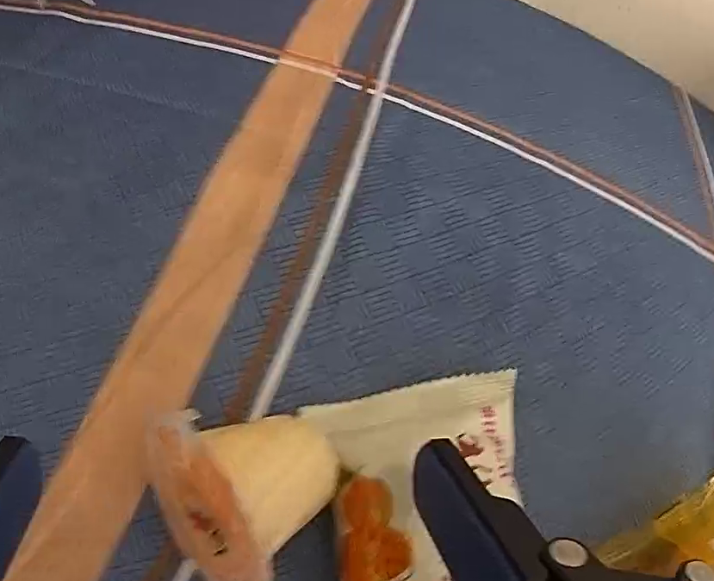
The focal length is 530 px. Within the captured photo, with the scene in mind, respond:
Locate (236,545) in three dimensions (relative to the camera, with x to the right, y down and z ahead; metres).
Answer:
(-0.024, 0.055, 0.103)

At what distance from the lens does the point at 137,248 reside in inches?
6.20

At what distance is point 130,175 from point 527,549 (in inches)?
6.47

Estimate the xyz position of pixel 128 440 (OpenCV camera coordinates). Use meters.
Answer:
(-0.061, 0.042, 0.131)

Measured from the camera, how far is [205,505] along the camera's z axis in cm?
10.5

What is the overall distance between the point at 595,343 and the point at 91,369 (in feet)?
0.56

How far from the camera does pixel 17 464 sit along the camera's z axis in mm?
78

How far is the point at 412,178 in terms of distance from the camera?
19.6cm

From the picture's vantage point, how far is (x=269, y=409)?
0.14 meters

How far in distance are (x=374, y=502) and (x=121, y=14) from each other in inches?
9.30

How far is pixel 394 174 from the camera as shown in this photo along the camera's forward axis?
0.20 metres

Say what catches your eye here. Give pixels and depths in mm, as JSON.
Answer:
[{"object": "small jelly cup", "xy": [247, 498], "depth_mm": 100}]

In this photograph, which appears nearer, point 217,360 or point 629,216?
point 217,360

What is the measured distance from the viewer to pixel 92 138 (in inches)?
6.85

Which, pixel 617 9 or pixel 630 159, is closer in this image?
pixel 630 159

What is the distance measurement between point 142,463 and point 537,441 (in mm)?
121

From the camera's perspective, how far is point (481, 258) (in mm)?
187

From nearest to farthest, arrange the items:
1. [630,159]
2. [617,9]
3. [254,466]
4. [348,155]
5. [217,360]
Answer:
1. [254,466]
2. [217,360]
3. [348,155]
4. [630,159]
5. [617,9]
